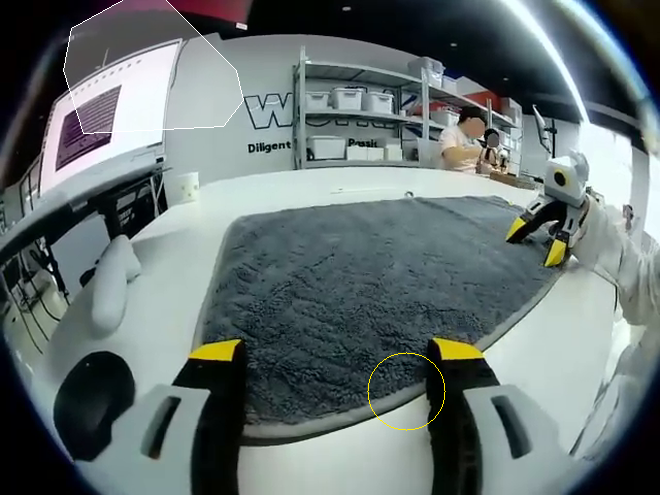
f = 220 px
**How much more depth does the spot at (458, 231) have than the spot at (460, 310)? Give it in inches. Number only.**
5.4

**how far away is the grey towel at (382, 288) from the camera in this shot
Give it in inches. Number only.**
6.8

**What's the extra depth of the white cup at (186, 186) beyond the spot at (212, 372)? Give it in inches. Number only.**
16.9

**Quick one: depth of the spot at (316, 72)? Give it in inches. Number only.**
73.6

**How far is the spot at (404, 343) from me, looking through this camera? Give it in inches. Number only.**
4.7

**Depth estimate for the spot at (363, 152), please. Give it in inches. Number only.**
92.3

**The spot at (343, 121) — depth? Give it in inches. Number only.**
99.2

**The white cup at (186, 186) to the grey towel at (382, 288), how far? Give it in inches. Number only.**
23.8

